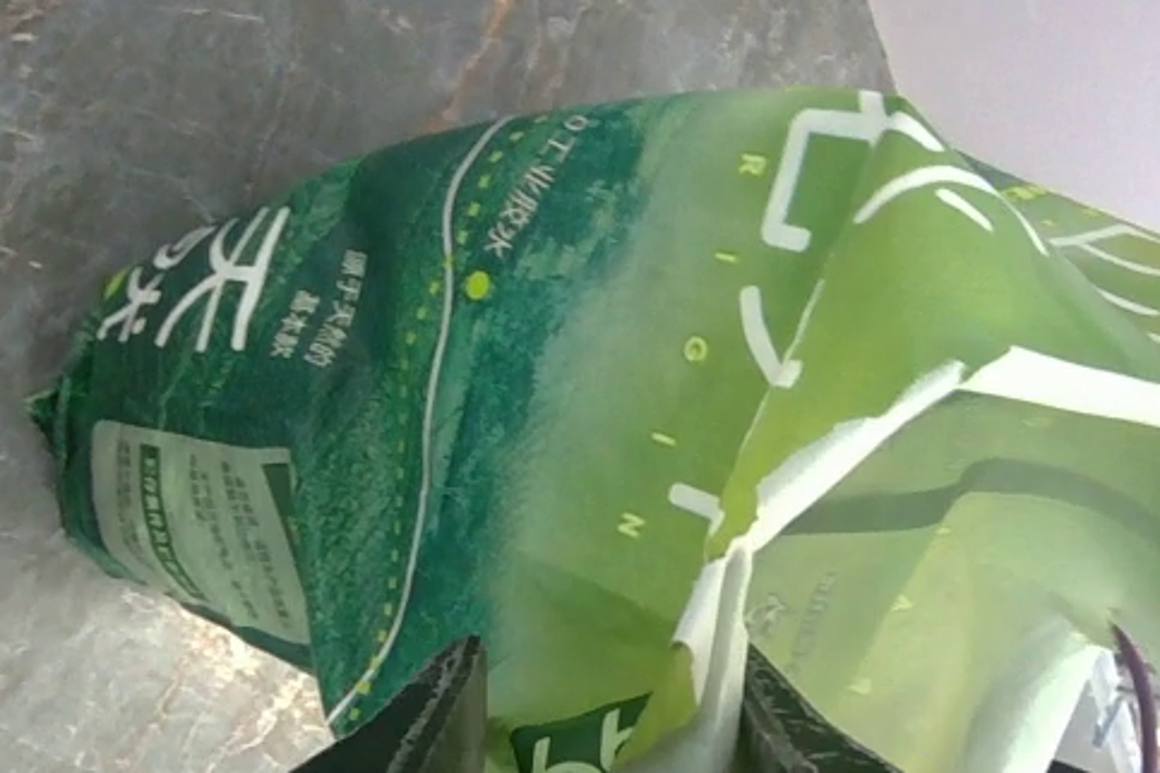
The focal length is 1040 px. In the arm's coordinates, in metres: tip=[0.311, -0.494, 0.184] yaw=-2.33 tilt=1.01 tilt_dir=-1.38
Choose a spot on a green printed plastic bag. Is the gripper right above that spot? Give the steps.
Green printed plastic bag: at (649, 382)
Spot straight below the gripper: (165, 541)
Error right in the image ≈ 0.002 m
Error up in the image ≈ 0.039 m
Image right, in the arm's axes = (cos(yaw), sin(yaw)) = (cos(-2.33), sin(-2.33)) = (-0.688, -0.725)
Image up, in the arm's axes = (-sin(yaw), cos(yaw)) = (0.725, -0.688)
Move = error right × image right + error up × image up = 0.002 × (-0.688, -0.725) + 0.039 × (0.725, -0.688) = (0.027, -0.028) m
New position = tip + move = (0.311, -0.494) + (0.027, -0.028) = (0.338, -0.522) m
Length of the move = √(0.027² + (-0.028)²) = 0.039 m
Lined up (within 0.02 m)? 0.039 ≥ 0.02, so no
